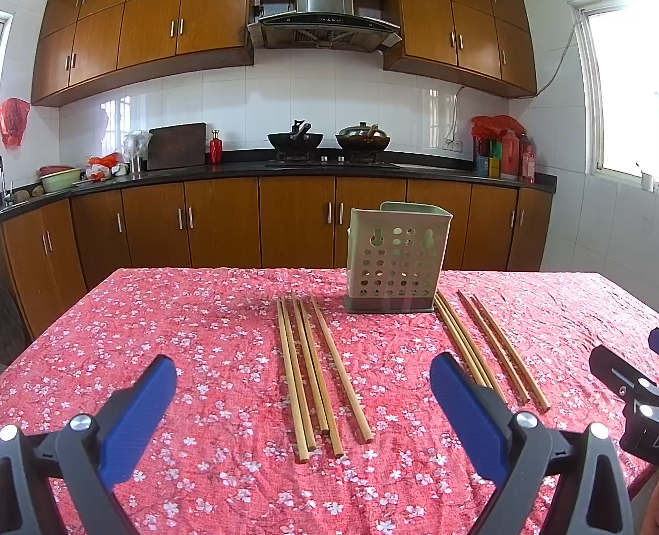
1. Estimate the camera's range to the spot at <137, 369>.
0.9 ft.
2. More than 4 ft between the camera and the spot at <307, 157>? Write 1 for yes and 0 for no.
1
3. Assess if the spot at <198, 376> is at a larger distance from the camera than the spot at <124, 125>. Write 1 for yes and 0 for no.
0
